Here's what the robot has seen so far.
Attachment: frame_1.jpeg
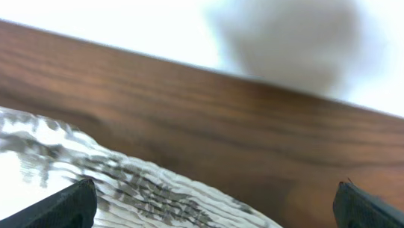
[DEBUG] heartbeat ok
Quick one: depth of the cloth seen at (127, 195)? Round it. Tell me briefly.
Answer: Approximately 13 cm.
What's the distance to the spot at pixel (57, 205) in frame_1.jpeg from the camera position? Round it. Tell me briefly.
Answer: 8 cm, roughly.
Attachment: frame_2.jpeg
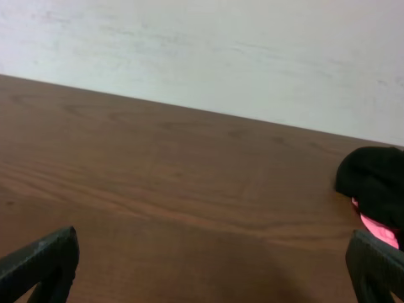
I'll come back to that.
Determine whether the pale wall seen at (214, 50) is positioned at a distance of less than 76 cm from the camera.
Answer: Yep.
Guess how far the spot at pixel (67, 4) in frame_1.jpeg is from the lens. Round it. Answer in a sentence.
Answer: It's roughly 14 cm from the lens.
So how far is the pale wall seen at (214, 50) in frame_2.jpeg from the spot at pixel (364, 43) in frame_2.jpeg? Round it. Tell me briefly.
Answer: About 28 cm, straight-line.
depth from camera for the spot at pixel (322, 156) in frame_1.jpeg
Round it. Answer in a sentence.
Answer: The depth is 16 cm.
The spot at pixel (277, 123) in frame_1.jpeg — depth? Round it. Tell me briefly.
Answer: About 16 cm from the camera.
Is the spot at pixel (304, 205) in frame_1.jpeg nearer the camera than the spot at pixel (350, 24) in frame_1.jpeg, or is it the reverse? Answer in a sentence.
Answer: The spot at pixel (350, 24) in frame_1.jpeg is closer to the camera.
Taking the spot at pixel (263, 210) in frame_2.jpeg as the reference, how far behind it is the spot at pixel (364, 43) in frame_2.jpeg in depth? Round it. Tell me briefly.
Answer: About 14 cm.
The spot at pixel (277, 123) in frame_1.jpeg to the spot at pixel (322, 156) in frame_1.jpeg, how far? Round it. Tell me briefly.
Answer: About 4 cm.
